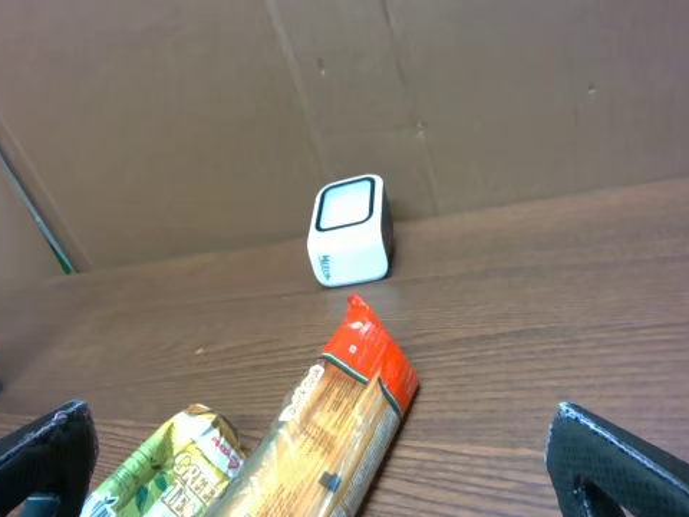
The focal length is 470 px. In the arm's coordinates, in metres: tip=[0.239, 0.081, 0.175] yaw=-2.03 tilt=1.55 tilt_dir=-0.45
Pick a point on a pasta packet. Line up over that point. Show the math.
Pasta packet: pixel (306, 476)
Going straight down, the gripper lands: below the image
Gap right in the image ≈ -0.058 m
Gap up in the image ≈ 0.114 m
Image right, in the arm's axes = (cos(yaw), sin(yaw)) = (cos(-2.03), sin(-2.03)) = (-0.443, -0.896)
Image up, in the arm's axes = (-sin(yaw), cos(yaw)) = (0.896, -0.443)
Move = gap right * image right + gap up * image up = -0.058 * (-0.443, -0.896) + 0.114 * (0.896, -0.443) = (0.128, 0.001) m
New position = tip + move = (0.239, 0.081) + (0.128, 0.001) = (0.367, 0.082) m
Distance to move = sqrt(0.128^2 + 0.001^2) = 0.128 m
Lined up to begin with (within 0.02 m)? 0.128 >= 0.02, so no
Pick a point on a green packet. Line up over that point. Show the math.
Green packet: pixel (175, 473)
Going straight down, the gripper lands: below the image
Gap right in the image ≈ -0.157 m
Gap up in the image ≈ 0.148 m
Image right, in the arm's axes = (cos(yaw), sin(yaw)) = (cos(-2.03), sin(-2.03)) = (-0.443, -0.896)
Image up, in the arm's axes = (-sin(yaw), cos(yaw)) = (0.896, -0.443)
Move = gap right * image right + gap up * image up = -0.157 * (-0.443, -0.896) + 0.148 * (0.896, -0.443) = (0.202, 0.075) m
New position = tip + move = (0.239, 0.081) + (0.202, 0.075) = (0.441, 0.156) m
Distance to move = sqrt(0.202^2 + 0.075^2) = 0.215 m
Lined up to begin with (within 0.02 m)? 0.215 >= 0.02, so no
